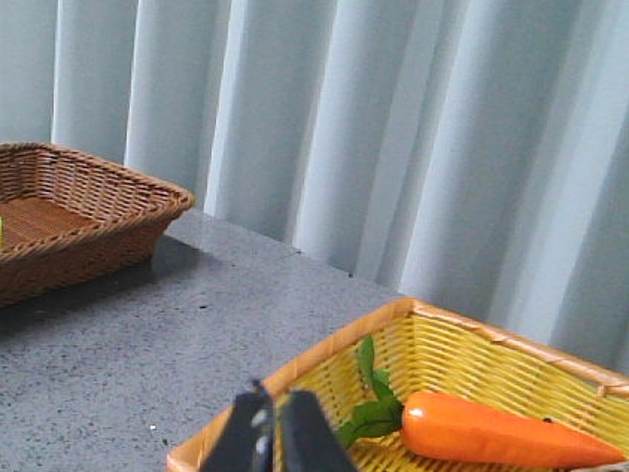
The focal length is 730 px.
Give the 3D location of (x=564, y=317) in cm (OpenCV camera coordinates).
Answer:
(23.2, 7.7, 69.5)

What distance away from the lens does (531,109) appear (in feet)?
2.30

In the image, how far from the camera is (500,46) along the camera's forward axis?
68.0cm

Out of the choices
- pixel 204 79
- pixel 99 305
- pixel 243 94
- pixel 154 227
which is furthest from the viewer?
pixel 204 79

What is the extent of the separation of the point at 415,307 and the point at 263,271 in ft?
0.72

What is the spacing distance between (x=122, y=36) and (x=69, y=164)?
241 mm

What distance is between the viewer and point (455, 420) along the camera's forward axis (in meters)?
0.46

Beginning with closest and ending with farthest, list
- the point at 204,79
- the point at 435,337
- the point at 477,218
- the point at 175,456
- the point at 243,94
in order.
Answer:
the point at 175,456 < the point at 435,337 < the point at 477,218 < the point at 243,94 < the point at 204,79

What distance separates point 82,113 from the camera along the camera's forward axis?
0.97 metres

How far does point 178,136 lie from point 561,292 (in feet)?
1.62

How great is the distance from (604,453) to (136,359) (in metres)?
0.33

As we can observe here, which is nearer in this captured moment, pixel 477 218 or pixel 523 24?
pixel 523 24

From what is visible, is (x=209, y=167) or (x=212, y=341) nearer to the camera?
(x=212, y=341)

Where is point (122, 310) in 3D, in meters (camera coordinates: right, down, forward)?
(-0.161, 0.063, 0.605)

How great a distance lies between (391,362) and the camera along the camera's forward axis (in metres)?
0.53

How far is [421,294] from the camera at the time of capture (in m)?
0.76

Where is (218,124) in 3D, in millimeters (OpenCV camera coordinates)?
(-111, -129, 841)

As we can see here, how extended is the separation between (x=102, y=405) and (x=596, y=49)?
20.04 inches

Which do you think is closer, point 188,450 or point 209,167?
point 188,450

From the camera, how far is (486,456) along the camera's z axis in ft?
1.52

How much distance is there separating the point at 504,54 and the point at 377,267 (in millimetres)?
264

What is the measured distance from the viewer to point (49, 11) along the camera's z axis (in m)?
0.96

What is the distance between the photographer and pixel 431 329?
555 mm
